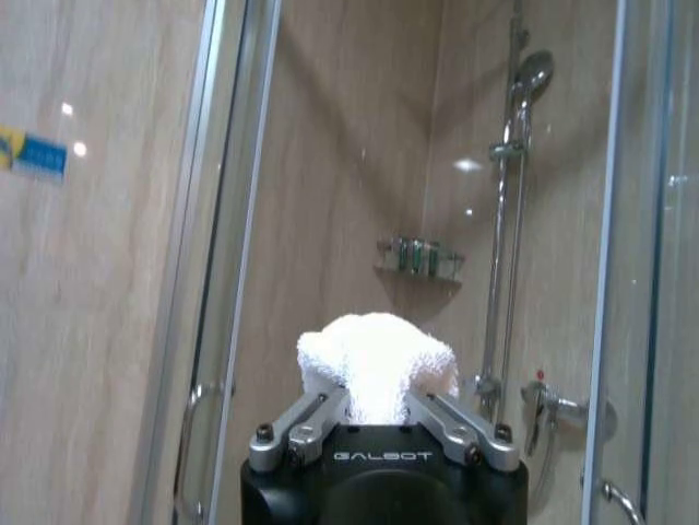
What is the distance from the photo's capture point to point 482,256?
1126 millimetres

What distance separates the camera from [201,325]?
58.4 centimetres

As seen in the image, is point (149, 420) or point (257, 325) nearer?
point (149, 420)

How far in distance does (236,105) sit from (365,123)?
2.281 ft

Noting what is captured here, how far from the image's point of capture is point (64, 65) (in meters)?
0.801

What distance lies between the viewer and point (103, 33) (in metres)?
0.839

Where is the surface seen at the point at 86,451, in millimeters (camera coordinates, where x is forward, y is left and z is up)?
(806, 597, -318)

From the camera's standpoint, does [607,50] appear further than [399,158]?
No

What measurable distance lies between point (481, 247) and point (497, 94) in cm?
37.7

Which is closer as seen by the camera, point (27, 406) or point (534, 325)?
point (27, 406)

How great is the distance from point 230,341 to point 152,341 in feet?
1.500

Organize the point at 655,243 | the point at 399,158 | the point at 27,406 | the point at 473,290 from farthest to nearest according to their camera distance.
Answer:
the point at 399,158 → the point at 473,290 → the point at 27,406 → the point at 655,243

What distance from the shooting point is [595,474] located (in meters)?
0.424

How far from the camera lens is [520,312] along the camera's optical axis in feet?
3.205

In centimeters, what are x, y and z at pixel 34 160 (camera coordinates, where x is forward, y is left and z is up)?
(76.9, 67.9, 16.9)

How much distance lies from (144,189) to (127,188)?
37 millimetres

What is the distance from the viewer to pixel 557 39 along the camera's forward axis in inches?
39.12

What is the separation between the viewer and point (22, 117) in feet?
2.501

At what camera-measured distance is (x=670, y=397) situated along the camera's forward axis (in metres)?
0.405

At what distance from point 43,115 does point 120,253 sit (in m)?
0.264

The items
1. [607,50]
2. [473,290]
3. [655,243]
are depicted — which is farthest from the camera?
[473,290]

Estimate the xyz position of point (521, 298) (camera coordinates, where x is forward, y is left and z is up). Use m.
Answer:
(0.979, -0.479, -0.068)

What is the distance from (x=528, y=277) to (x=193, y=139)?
938mm
